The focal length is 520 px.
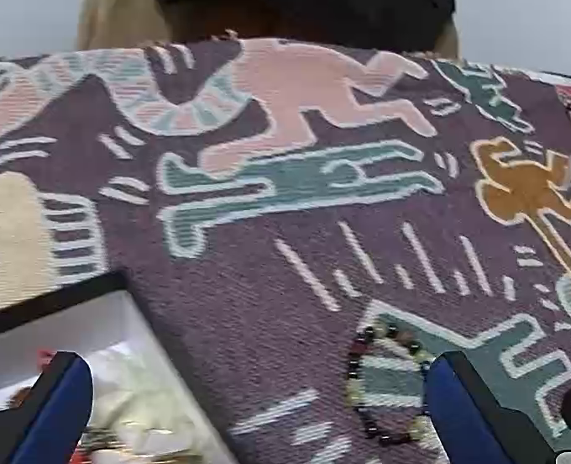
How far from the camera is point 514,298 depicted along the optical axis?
1.096 feet

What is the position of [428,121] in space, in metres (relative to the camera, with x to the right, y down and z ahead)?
(0.139, -0.106, 0.480)

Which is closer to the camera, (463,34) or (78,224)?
(78,224)

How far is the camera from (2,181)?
312 mm

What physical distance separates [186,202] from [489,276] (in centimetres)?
21.5

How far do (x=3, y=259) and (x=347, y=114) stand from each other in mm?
312

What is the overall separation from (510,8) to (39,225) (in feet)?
3.962

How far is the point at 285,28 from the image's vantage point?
653mm

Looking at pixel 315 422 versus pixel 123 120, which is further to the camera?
pixel 123 120

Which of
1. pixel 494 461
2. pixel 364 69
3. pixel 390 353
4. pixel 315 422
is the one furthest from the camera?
pixel 364 69

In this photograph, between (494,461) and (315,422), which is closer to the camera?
(494,461)

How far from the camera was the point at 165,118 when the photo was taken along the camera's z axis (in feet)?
1.301

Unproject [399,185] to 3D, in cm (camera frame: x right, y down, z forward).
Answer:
(8.9, -3.6, 39.5)

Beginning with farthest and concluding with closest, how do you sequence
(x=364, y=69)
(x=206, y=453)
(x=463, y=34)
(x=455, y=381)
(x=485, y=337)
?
(x=463, y=34) > (x=364, y=69) > (x=485, y=337) > (x=206, y=453) > (x=455, y=381)

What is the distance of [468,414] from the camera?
96mm

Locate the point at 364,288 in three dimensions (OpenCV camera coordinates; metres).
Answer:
(0.048, 0.035, 0.314)

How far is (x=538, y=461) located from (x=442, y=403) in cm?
3.2

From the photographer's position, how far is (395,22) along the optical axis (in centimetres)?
63.0

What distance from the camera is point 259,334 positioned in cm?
27.6

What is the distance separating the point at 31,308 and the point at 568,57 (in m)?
1.161

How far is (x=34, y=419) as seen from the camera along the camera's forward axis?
8.6cm

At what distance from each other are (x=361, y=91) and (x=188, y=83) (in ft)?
0.549

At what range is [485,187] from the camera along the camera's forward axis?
1.375 feet
